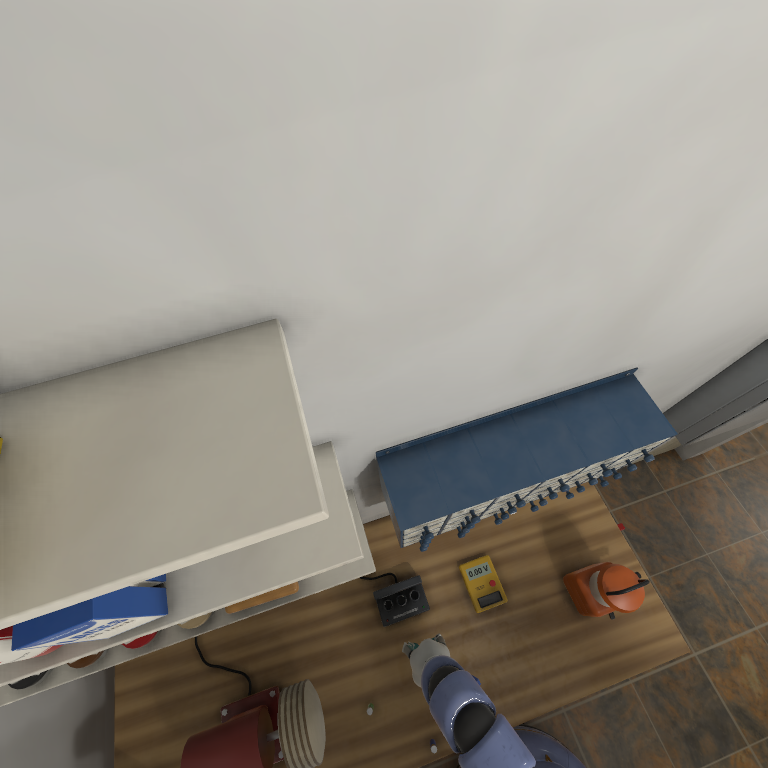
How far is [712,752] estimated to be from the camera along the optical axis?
1542 mm

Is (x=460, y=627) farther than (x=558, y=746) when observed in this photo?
No

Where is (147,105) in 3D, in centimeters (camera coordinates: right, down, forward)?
(-10.6, -12.5, 17.7)

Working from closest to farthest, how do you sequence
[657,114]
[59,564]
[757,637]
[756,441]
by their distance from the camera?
1. [59,564]
2. [657,114]
3. [757,637]
4. [756,441]

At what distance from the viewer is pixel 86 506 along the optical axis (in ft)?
0.82

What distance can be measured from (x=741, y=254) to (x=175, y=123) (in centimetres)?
60.5

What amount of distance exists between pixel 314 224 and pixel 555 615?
1.16 meters

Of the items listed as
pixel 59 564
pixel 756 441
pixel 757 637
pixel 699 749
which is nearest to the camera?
pixel 59 564

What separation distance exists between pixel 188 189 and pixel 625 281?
0.44 metres

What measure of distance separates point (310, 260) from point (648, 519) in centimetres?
229.3

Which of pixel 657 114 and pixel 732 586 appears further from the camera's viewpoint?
pixel 732 586

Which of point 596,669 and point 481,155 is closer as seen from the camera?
point 481,155

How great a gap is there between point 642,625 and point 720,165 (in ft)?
3.67

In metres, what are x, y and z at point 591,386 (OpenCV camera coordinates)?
(0.378, 0.005, 0.719)

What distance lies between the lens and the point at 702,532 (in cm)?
192.1

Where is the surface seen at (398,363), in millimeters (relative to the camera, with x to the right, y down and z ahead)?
(16, -23, 439)

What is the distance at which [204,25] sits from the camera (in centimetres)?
16.1

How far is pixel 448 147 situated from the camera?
0.24m

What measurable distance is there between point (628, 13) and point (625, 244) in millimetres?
214

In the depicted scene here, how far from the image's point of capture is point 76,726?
3.228 ft

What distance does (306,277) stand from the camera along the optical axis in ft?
0.96

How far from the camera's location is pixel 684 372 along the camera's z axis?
856mm

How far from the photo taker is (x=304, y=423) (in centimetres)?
27.7
